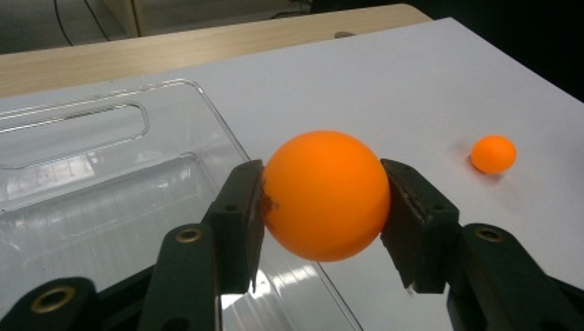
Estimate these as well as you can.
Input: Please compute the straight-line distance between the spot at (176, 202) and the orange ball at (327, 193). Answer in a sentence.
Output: The distance separating the spot at (176, 202) and the orange ball at (327, 193) is roughly 191 mm.
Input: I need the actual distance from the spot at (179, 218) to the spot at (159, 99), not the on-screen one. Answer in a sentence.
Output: The Euclidean distance from the spot at (179, 218) to the spot at (159, 99) measures 88 mm.
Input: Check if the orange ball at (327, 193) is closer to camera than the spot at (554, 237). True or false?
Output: True.
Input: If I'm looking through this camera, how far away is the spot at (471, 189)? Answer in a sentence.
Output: The z-distance from the camera to the spot at (471, 189) is 305 mm.
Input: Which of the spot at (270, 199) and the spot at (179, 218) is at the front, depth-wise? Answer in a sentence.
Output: The spot at (270, 199) and the spot at (179, 218) differ in depth, and the closer of them is the spot at (270, 199).
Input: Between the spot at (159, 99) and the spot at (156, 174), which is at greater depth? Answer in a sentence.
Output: Of the two, the spot at (159, 99) and the spot at (156, 174), the farther is the spot at (156, 174).
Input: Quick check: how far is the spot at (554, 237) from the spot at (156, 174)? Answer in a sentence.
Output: The estimated distance from the spot at (156, 174) to the spot at (554, 237) is 373 mm.
